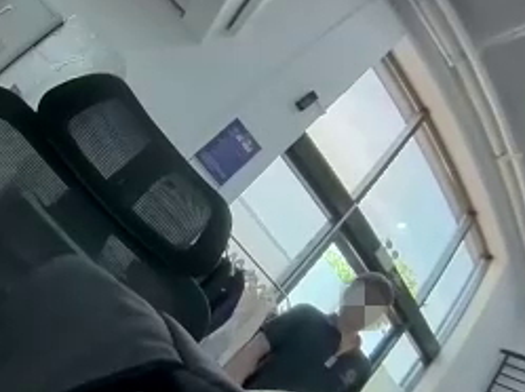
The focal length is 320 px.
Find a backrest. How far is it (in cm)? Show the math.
Position in the image: (95, 119)
Edge pixels: (63, 84), (214, 264)
Size in the image = √((214 - 63)² + (264 - 84)²) = 235 px
Physical size ≈ 35.6 cm
Distance from the camera = focal length × physical size / size in the image = 320 × 35.6 / 235 = 48.5 cm
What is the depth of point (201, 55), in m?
2.19
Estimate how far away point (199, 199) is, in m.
0.55
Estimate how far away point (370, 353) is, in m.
3.41
